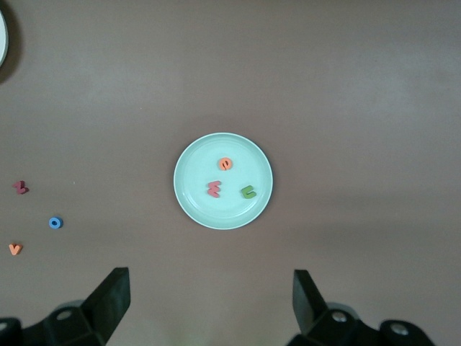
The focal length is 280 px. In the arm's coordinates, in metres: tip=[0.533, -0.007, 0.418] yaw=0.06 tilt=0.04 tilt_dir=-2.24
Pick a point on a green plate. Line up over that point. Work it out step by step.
Green plate: at (194, 202)
Going straight down, the gripper lands at: (230, 174)
Offset right in the image ≈ -0.076 m
Offset up in the image ≈ -0.059 m
Image right, in the arm's axes = (cos(yaw), sin(yaw)) = (cos(0.06), sin(0.06)) = (0.998, 0.060)
Image up, in the arm's axes = (-sin(yaw), cos(yaw)) = (-0.060, 0.998)
Move = offset right * image right + offset up * image up = -0.076 * (0.998, 0.060) + (-0.059) * (-0.060, 0.998) = (-0.072, -0.063) m
Goal = tip + move = (0.533, -0.007) + (-0.072, -0.063) = (0.461, -0.070) m
Length of the move = sqrt((-0.072)^2 + (-0.063)^2) = 0.096 m
Lined up before moving (within 0.02 m)? 0.096 >= 0.02, so no
